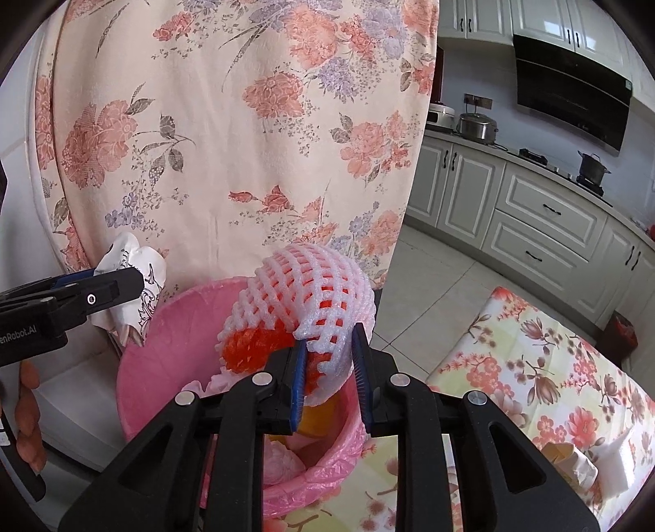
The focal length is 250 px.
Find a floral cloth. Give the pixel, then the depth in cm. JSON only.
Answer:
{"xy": [532, 368], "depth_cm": 25.1}

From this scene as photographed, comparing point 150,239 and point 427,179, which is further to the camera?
point 427,179

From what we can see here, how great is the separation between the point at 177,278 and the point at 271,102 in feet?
0.898

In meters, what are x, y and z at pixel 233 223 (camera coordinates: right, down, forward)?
(-0.138, -0.068, 0.343)

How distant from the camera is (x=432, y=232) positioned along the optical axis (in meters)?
1.798

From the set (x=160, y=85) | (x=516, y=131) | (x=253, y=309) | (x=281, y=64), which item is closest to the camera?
(x=253, y=309)

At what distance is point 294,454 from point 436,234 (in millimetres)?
1809

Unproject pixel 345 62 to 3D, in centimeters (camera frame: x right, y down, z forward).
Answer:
(2.7, -33.7, 30.5)

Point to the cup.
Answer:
(135,262)

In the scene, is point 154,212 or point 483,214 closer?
point 154,212

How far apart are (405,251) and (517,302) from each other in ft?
4.353

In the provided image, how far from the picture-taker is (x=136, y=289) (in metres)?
0.116

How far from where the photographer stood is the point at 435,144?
1.472 metres

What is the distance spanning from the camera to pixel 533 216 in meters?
1.123

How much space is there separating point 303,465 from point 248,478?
12.03 inches

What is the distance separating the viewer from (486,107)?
4.683 feet

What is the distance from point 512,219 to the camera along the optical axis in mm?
1251

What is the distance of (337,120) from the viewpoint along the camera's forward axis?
1.180 ft

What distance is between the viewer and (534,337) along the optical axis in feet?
0.971
